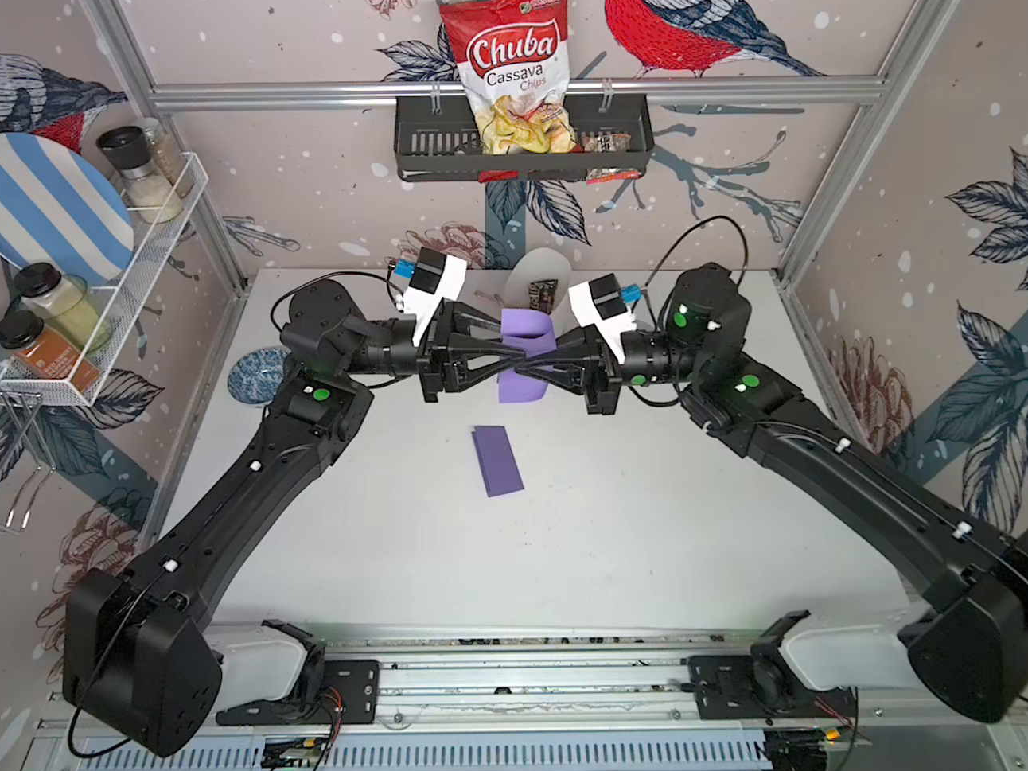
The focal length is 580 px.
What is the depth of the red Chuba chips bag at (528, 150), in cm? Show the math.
Actual size ≈ 14.3 cm
Edge pixels: (482, 153), (574, 147)
Size in pixels = √((574 - 482)² + (153 - 147)²) = 92 px
Distance = focal length · actual size / size in pixels = 580 · 14.3 / 92 = 90.2 cm
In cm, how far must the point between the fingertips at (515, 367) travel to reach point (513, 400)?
4.7
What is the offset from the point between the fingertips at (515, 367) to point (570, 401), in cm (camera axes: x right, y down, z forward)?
6.0, 3.7, 0.4
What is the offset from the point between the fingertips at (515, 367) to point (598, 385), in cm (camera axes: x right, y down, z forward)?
8.8, 1.9, -0.8
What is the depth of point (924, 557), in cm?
43.4
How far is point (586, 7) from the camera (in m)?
0.884
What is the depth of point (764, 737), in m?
0.719
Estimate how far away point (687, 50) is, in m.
0.937
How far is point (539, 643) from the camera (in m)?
0.808
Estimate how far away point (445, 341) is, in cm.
55.7
